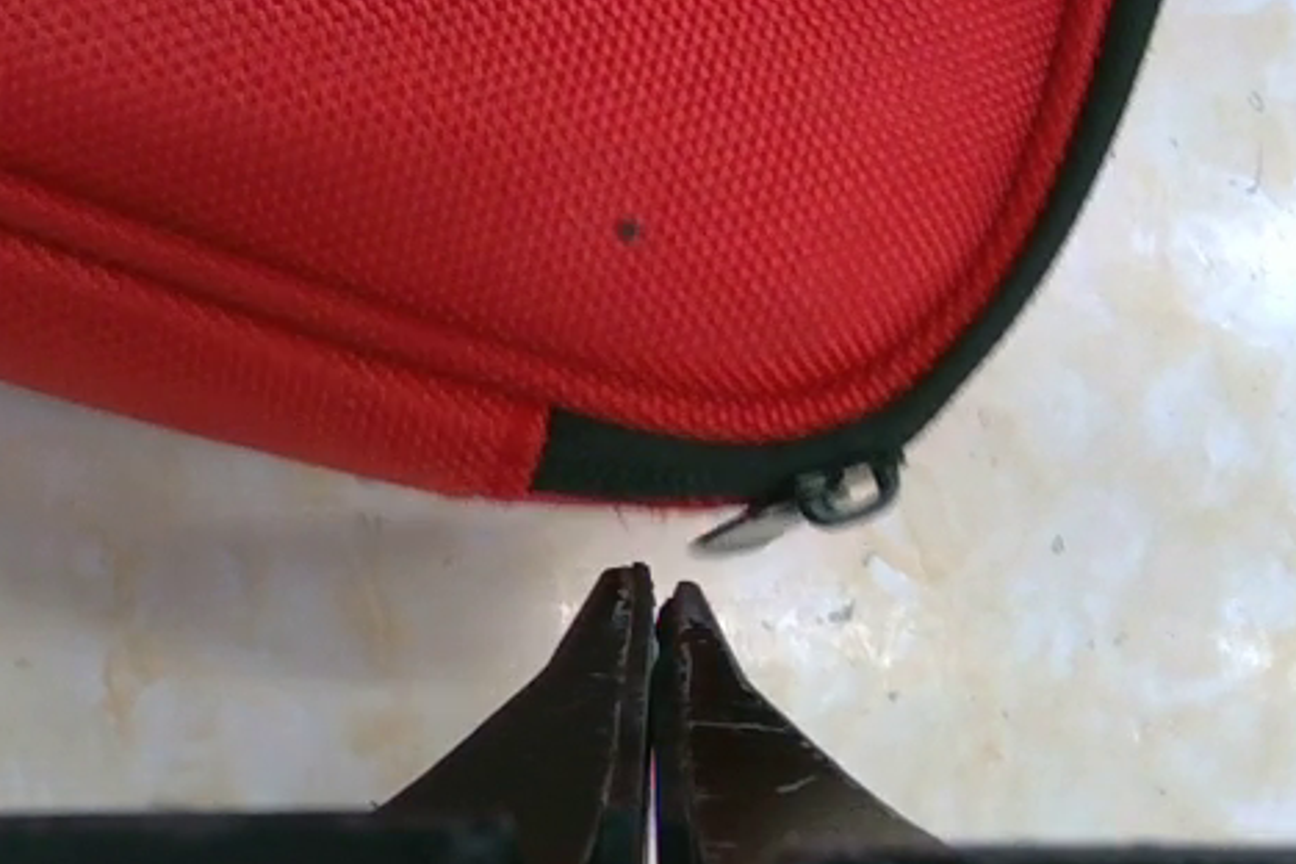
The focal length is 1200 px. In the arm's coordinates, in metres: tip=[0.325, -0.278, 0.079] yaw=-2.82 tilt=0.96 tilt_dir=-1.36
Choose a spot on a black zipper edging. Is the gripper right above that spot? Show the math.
Black zipper edging: at (624, 463)
Where the gripper would land: (591, 596)
Offset right in the picture ≈ -0.007 m (measured parallel to the ground, though from here the point appears right of the landing spot)
Offset up in the picture ≈ 0.016 m
Picture right, in the arm's axes = (cos(yaw), sin(yaw)) = (cos(-2.82), sin(-2.82)) = (-0.949, -0.316)
Picture up, in the arm's axes = (-sin(yaw), cos(yaw)) = (0.316, -0.949)
Move = offset right × picture right + offset up × picture up = -0.007 × (-0.949, -0.316) + 0.016 × (0.316, -0.949) = (0.012, -0.013) m
New position = tip + move = (0.325, -0.278) + (0.012, -0.013) = (0.337, -0.291) m
Length of the move = √(0.012² + (-0.013)²) = 0.018 m
Lined up (within 0.02 m)? 0.018 < 0.02, so yes
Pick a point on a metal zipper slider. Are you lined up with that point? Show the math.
Metal zipper slider: at (829, 499)
Where the gripper would land: (591, 596)
Offset right in the picture ≈ 0.015 m
Offset up in the picture ≈ 0.013 m
Picture right, in the arm's axes = (cos(yaw), sin(yaw)) = (cos(-2.82), sin(-2.82)) = (-0.949, -0.316)
Picture up, in the arm's axes = (-sin(yaw), cos(yaw)) = (0.316, -0.949)
Move = offset right × picture right + offset up × picture up = 0.015 × (-0.949, -0.316) + 0.013 × (0.316, -0.949) = (-0.010, -0.017) m
New position = tip + move = (0.325, -0.278) + (-0.010, -0.017) = (0.315, -0.295) m
Length of the move = √((-0.010)² + (-0.017)²) = 0.01972 m
Lined up (within 0.02 m)? 0.01972 < 0.02, so yes
